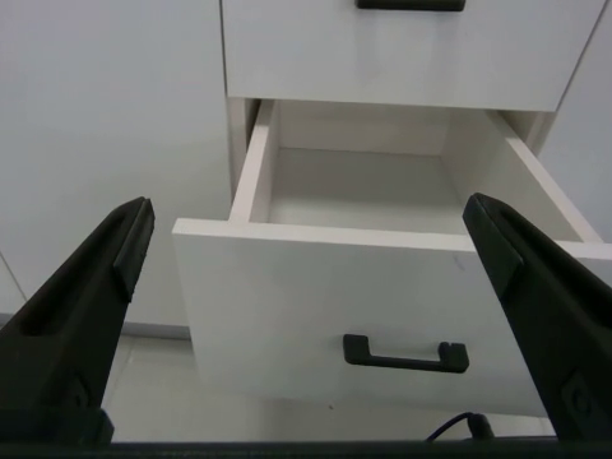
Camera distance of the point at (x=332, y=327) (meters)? 0.334 meters
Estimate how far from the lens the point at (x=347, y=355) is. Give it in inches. 13.2 inches
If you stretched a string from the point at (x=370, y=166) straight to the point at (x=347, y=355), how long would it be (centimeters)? 44.1 centimeters
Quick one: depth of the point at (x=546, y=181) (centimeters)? 45.9 centimeters
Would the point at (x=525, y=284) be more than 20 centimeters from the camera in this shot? no
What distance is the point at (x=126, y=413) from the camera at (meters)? 0.738 meters
